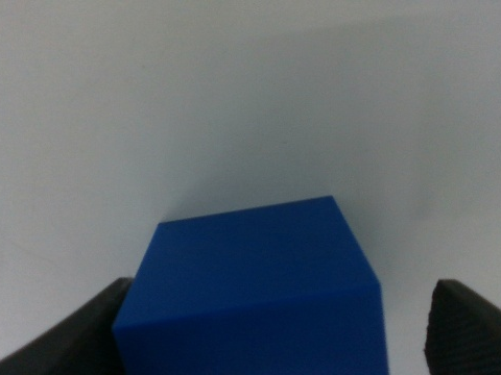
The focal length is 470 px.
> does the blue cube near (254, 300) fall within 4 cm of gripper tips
Yes
